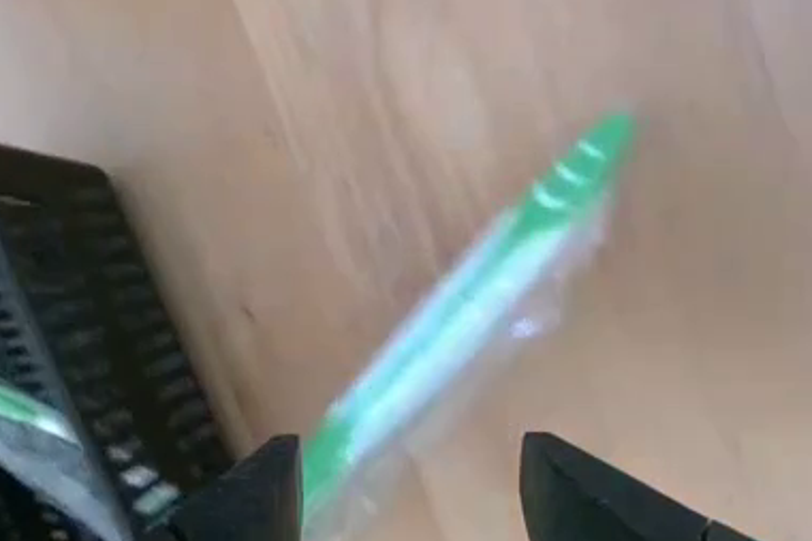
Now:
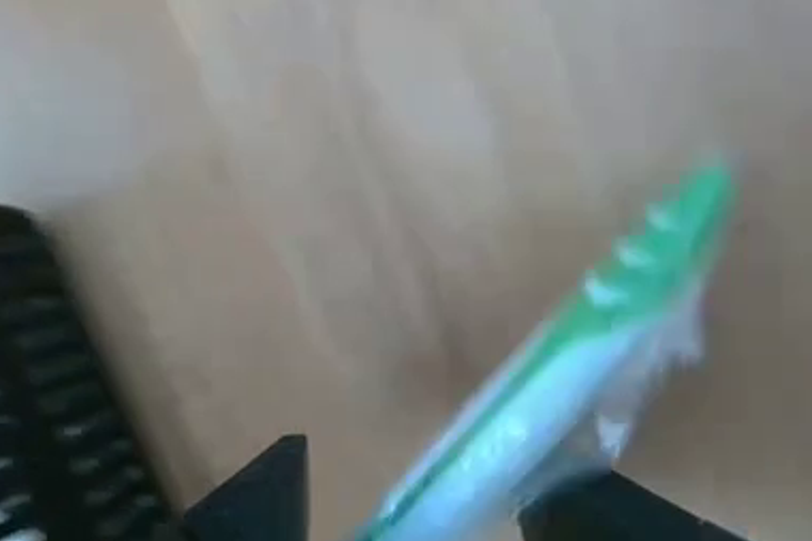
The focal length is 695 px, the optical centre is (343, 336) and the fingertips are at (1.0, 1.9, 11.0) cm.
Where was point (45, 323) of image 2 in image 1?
[123, 257]
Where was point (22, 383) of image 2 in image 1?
[108, 303]
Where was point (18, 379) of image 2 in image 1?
[103, 300]
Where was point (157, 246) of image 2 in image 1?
[214, 196]
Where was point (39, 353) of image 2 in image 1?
[118, 280]
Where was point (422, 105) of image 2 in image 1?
[434, 91]
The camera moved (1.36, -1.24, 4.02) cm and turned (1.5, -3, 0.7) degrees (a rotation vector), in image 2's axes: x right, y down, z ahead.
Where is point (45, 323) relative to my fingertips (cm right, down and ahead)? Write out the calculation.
Match in image 1: (123, 257)
Lens distortion: small
Corrected for the turn = (123, 257) rotated by (-1.5, 3, -0.7) degrees = (162, 279)
Disparity in x = 162 - 45 = 117 px
Pixels from centre = 162 - 343 = -181 px
Depth = (focal length × move right - pixels from centre × move ahead) / disparity = (695 × 1.36 - (-181) × 4.02) / 117 = (945.2 - (-727.62)) / 117 = 1672.82 / 117 = 14.3 cm
Right of the camera = (x - centre x) × depth / focal length = (45 - 343) × 14.3 / 695 = -6.1 cm
Down from the camera = (y - centre y) × depth / focal length = (323 - 336) × 14.3 / 695 = -0.3 cm
From the fingertips = (right, down, depth) - fingertips = (-6.1, -0.3, 14.3) - (1.0, 1.9, 11.0) = (-7.1, -2.2, 3.3) cm
If I closed now, would that point be between the fingertips? no
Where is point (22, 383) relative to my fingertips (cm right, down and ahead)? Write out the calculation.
Match in image 1: (108, 303)
Lens distortion: small
Corrected for the turn = (108, 303) rotated by (-1.5, 3, -0.7) degrees = (148, 324)
Disparity in x = 148 - 22 = 126 px
Pixels from centre = 148 - 343 = -195 px
Depth = (focal length × move right - pixels from centre × move ahead) / disparity = (695 × 1.36 - (-195) × 4.02) / 126 = (945.2 - (-783.9)) / 126 = 1729.1 / 126 = 13.7 cm
Right of the camera = (x - centre x) × depth / focal length = (22 - 343) × 13.7 / 695 = -6.3 cm
Down from the camera = (y - centre y) × depth / focal length = (383 - 336) × 13.7 / 695 = 0.9 cm
From the fingertips = (right, down, depth) - fingertips = (-6.3, 0.9, 13.7) - (1.0, 1.9, 11.0) = (-7.3, -1.0, 2.7) cm
If I closed now, would that point be between the fingertips? no
